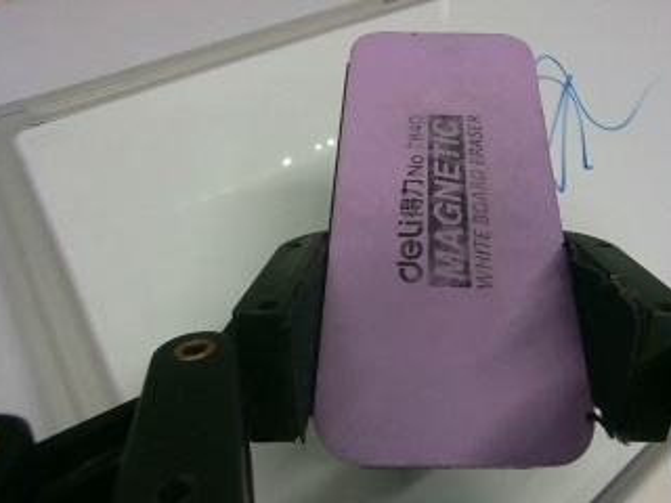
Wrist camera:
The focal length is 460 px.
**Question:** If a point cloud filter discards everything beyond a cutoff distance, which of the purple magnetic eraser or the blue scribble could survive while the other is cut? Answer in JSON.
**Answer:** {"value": "the purple magnetic eraser"}

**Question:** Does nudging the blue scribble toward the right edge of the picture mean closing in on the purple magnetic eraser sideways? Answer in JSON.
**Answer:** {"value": "no"}

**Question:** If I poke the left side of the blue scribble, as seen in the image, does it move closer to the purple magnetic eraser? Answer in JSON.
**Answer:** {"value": "no"}

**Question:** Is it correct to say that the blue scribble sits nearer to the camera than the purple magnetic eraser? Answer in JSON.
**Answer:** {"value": "no"}

